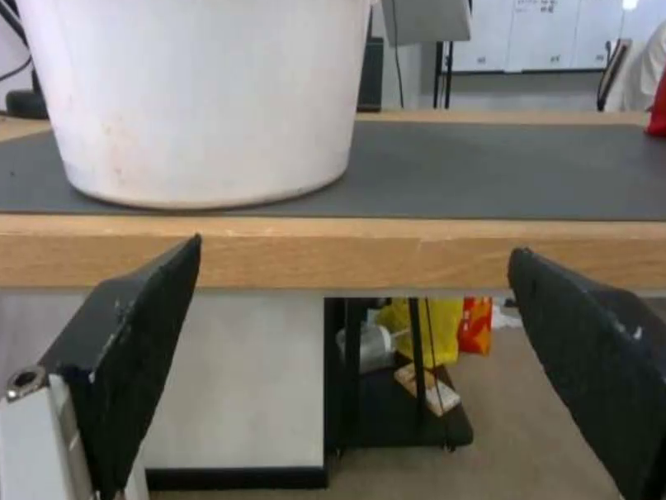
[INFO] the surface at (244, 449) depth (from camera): 41.4 inches
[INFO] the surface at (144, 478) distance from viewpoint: 40.0 inches
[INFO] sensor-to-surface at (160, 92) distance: 7.3 inches
